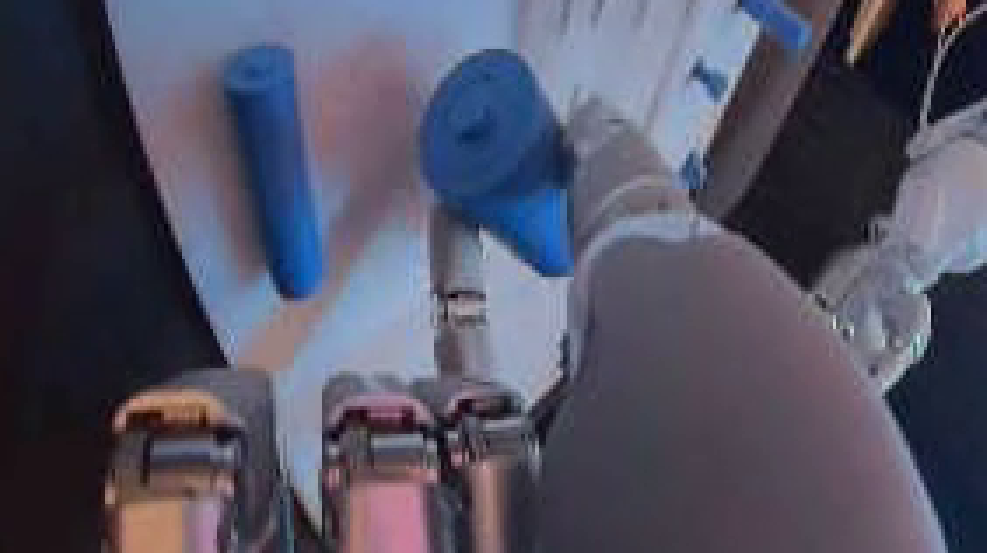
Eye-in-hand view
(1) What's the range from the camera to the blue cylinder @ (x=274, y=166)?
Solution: 8.5 cm.
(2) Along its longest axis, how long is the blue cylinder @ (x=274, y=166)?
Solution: 5.1 cm.
